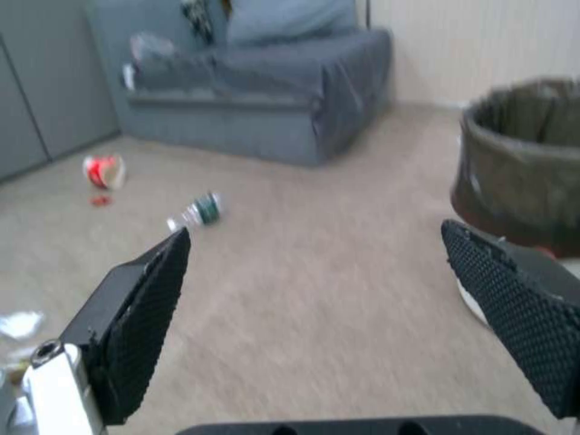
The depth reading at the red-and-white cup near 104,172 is 115.3 centimeters.
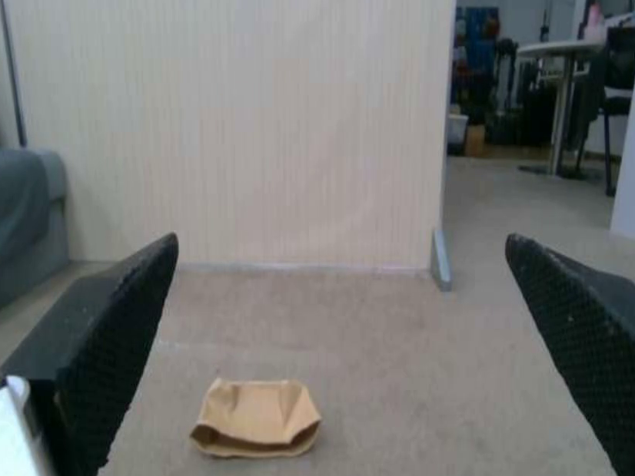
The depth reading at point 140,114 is 114.8 centimeters.
